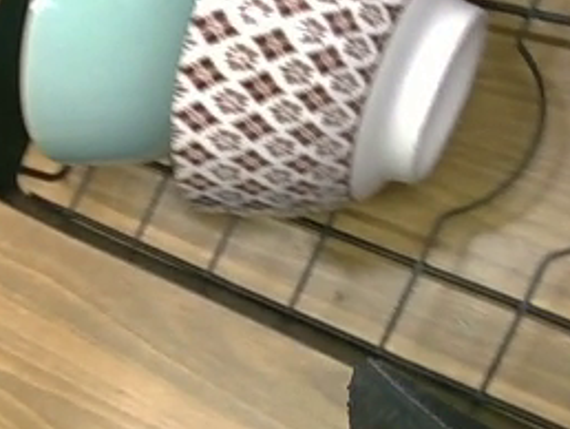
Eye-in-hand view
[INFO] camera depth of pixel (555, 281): 310 mm.
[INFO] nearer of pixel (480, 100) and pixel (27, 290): Pixel (480, 100).
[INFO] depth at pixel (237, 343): 348 mm.
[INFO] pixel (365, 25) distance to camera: 236 mm.
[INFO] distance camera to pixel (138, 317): 367 mm.
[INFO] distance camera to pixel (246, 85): 236 mm.
